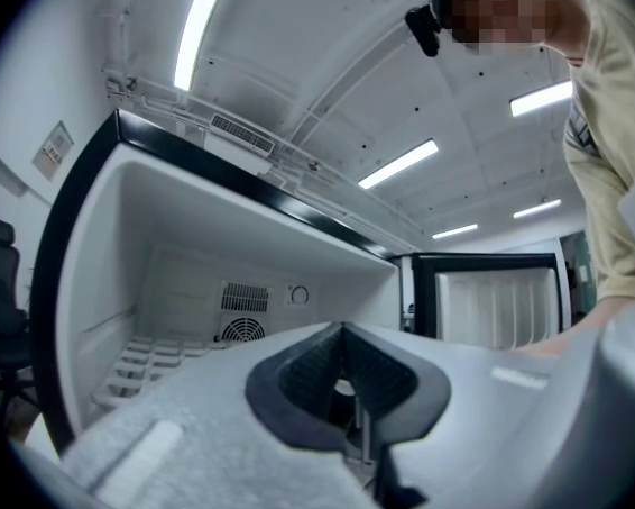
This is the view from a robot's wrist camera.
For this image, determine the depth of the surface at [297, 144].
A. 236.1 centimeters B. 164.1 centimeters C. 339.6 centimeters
A. 236.1 centimeters
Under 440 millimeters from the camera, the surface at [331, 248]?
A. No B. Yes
B. Yes
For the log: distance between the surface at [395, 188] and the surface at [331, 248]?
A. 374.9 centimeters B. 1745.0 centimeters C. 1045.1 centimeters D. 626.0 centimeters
A. 374.9 centimeters
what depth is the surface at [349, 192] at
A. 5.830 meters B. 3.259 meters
B. 3.259 meters
